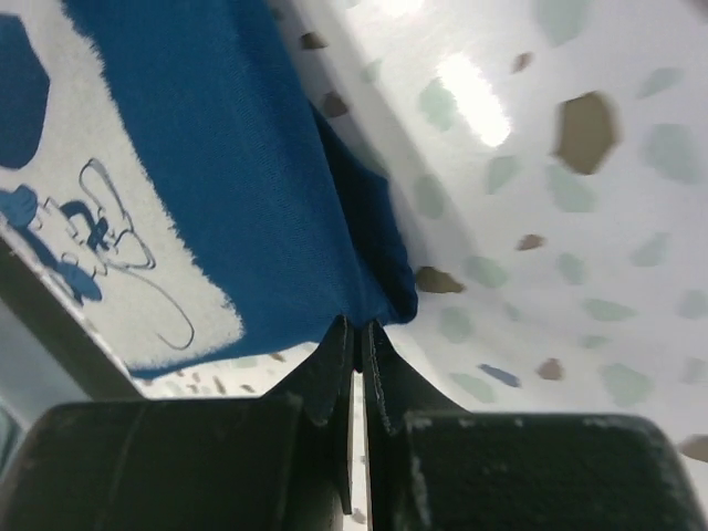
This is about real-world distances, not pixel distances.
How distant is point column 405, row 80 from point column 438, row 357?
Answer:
Roughly 108 millimeters.
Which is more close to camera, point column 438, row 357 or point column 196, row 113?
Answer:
Point column 196, row 113 is nearer the lens.
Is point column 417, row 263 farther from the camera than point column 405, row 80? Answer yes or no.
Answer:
yes
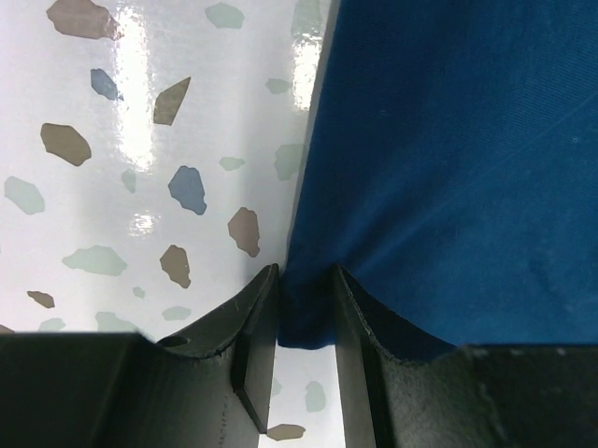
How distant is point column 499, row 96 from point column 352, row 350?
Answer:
Roughly 99 millimeters.
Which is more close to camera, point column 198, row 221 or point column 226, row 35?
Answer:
Point column 226, row 35 is nearer the lens.
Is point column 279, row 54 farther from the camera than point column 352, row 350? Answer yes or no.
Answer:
yes
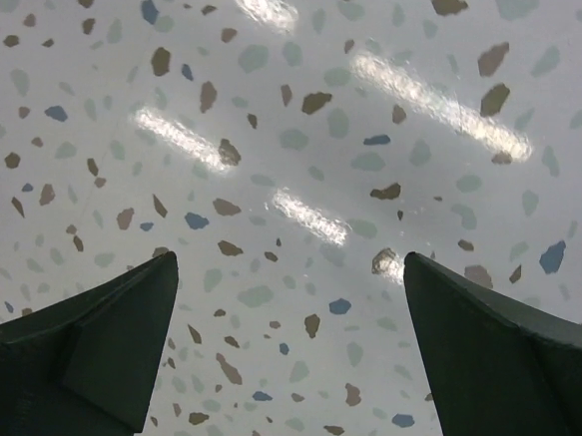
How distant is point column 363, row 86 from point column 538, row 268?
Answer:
Roughly 158 millimeters.
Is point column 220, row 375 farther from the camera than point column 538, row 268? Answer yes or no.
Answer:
yes
